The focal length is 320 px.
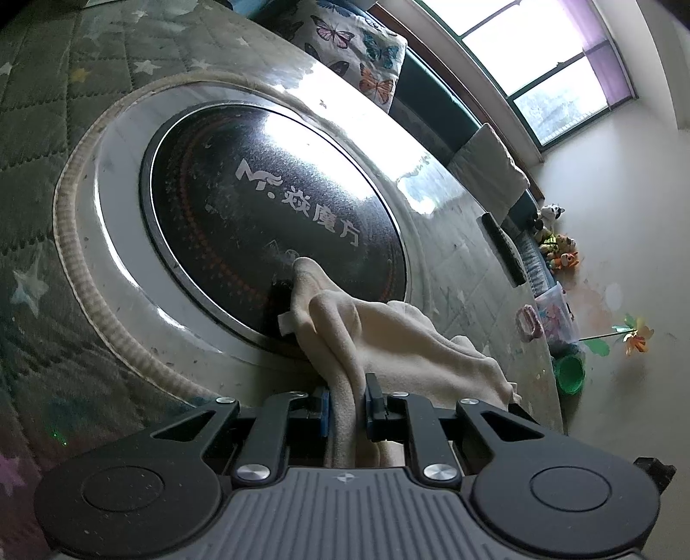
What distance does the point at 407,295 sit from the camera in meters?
0.276

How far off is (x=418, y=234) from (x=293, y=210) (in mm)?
164

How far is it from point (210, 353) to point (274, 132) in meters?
0.200

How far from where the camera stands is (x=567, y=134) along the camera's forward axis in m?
2.200

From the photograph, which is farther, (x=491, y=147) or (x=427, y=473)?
(x=491, y=147)

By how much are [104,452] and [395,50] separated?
170.7cm

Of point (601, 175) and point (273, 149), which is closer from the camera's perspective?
point (273, 149)

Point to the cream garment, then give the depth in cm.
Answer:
(388, 340), 19.5 cm

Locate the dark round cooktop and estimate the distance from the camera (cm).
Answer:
(268, 194), 21.0 cm

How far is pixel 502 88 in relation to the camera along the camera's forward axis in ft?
6.656

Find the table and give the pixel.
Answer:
[52, 129]

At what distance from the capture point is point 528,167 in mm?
2489

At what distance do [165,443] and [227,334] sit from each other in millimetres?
88

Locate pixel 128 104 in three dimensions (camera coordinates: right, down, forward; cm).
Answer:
(-14.9, -13.5, 14.7)

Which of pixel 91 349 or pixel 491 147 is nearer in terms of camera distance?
pixel 91 349

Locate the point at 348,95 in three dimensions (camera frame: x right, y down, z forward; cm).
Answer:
(0.2, -30.2, 39.6)

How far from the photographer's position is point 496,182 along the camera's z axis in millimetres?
1776

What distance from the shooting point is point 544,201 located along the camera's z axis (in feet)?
7.475

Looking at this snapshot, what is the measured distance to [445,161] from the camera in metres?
1.776

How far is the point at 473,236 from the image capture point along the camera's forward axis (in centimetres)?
48.4
